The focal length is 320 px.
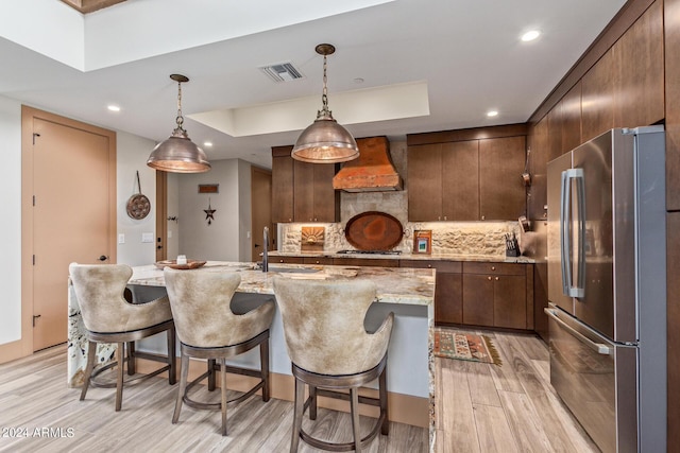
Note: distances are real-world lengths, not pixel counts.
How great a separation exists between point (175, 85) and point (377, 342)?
2.82m

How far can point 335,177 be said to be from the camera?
178 inches

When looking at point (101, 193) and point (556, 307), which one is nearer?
point (556, 307)

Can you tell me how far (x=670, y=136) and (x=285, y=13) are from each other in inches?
86.0

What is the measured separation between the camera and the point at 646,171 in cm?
161

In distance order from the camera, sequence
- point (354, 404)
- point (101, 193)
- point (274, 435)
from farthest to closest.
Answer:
point (101, 193) → point (274, 435) → point (354, 404)

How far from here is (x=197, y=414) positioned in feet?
7.32

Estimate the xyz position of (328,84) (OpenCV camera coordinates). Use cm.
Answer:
(-10, -129, 294)

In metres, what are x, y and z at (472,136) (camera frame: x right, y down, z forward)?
(1.72, -1.17, 4.20)

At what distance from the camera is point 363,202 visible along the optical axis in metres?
4.96

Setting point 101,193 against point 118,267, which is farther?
point 101,193

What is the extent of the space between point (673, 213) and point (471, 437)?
5.39ft

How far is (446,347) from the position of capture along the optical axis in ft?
11.2

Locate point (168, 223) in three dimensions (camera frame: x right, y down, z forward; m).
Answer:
(-3.13, -0.06, 5.89)

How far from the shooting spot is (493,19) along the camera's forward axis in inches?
78.7

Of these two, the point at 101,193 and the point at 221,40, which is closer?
the point at 221,40

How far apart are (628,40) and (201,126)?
13.6ft

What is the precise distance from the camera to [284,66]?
8.45 ft

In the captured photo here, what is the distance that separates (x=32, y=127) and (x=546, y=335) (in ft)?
19.2

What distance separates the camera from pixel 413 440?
1962 millimetres

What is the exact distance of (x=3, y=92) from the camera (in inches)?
121

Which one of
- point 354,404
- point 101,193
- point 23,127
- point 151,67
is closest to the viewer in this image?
point 354,404

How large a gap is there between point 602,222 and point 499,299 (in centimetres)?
237
